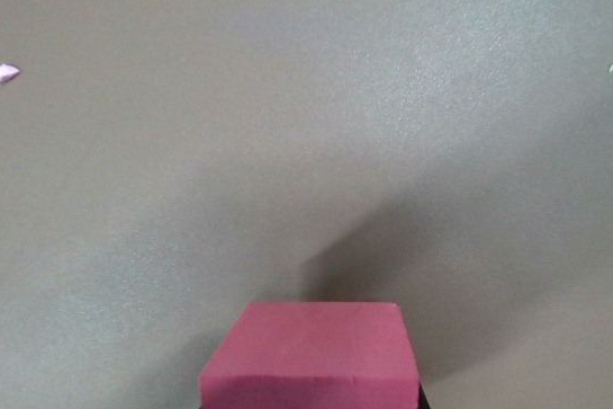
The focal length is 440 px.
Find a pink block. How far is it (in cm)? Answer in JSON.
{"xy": [308, 384], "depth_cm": 11.3}
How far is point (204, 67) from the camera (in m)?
0.186
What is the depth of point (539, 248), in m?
0.193
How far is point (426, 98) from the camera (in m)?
0.184
